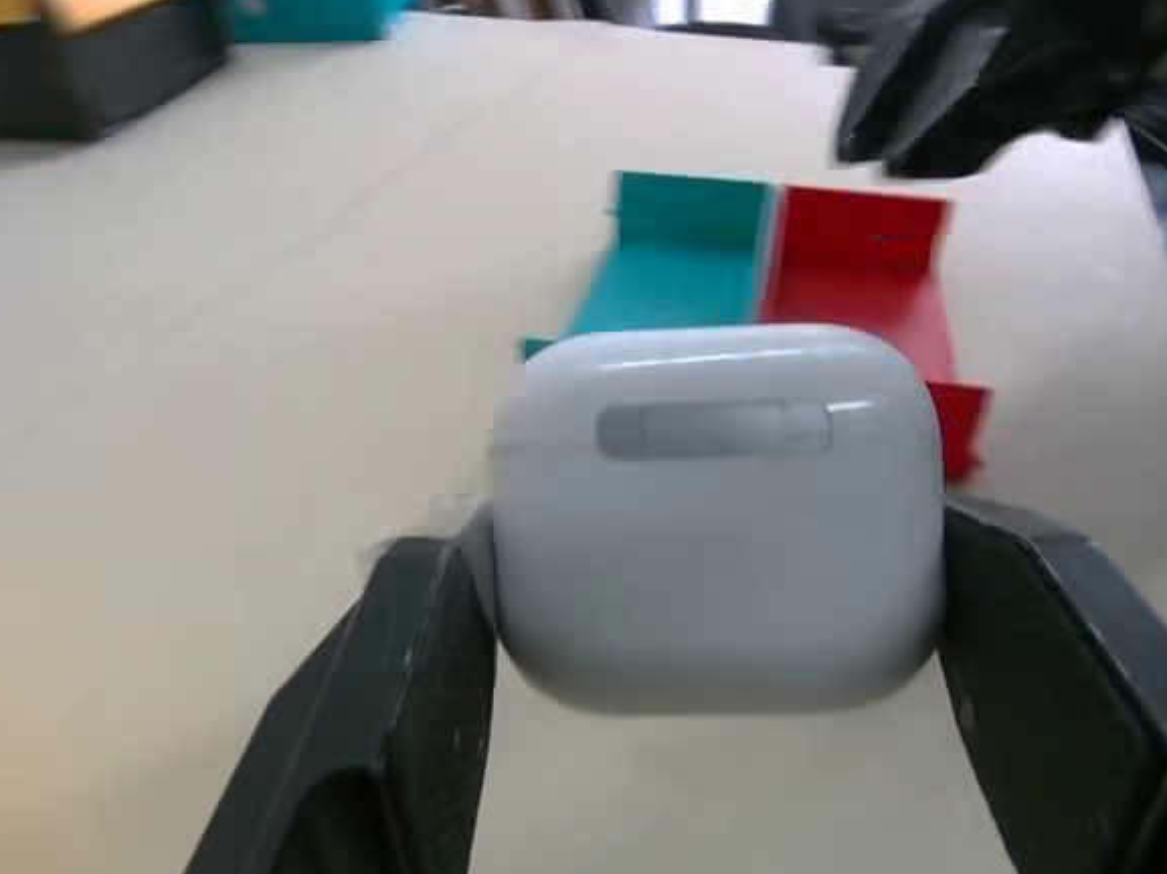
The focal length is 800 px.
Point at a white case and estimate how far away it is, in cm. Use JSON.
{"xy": [719, 496], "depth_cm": 8.5}
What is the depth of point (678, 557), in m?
0.09
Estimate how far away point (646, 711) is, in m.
0.09
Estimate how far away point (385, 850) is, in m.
0.06
